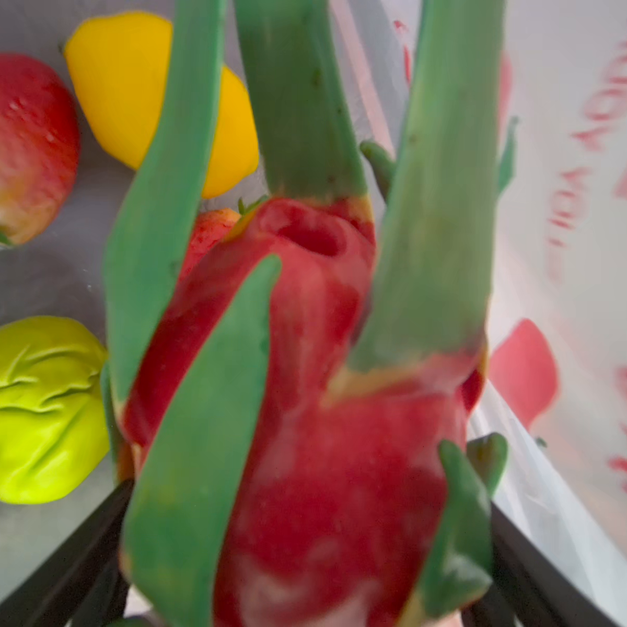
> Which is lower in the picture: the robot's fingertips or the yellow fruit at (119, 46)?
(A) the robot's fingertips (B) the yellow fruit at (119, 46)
(A) the robot's fingertips
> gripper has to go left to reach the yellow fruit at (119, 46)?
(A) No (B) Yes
(B) Yes
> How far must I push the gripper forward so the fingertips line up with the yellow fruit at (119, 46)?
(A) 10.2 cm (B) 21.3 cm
(A) 10.2 cm
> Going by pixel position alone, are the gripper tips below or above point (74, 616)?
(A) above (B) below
(A) above
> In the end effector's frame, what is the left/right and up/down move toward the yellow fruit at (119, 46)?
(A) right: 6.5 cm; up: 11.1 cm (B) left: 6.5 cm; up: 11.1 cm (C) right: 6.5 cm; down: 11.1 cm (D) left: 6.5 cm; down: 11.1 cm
(B) left: 6.5 cm; up: 11.1 cm
